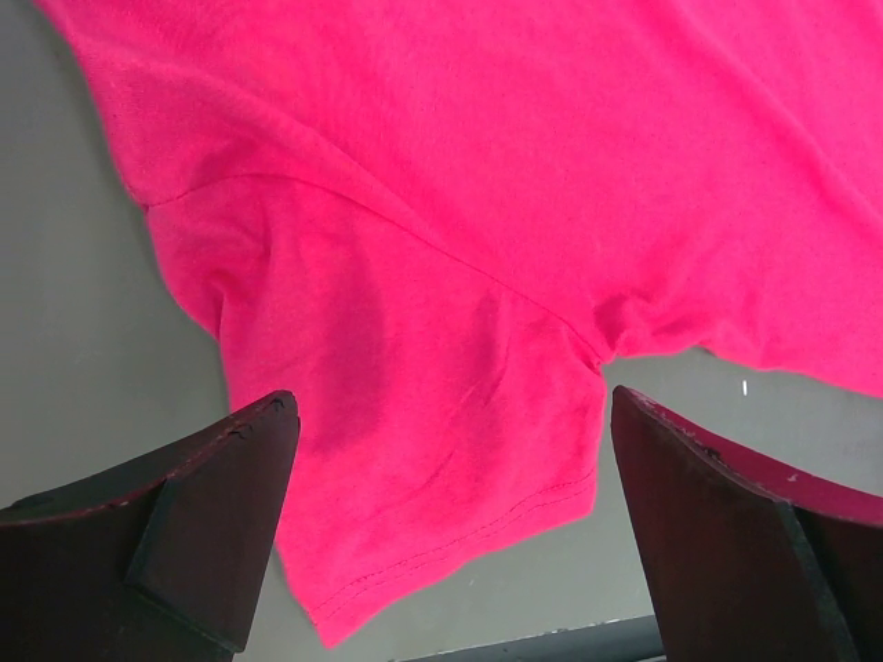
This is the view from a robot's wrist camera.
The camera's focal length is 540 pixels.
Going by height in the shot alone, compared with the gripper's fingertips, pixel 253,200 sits higher.
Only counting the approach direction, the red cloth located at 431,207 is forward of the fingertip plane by 0.106 meters.
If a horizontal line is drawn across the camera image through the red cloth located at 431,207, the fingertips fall below it.
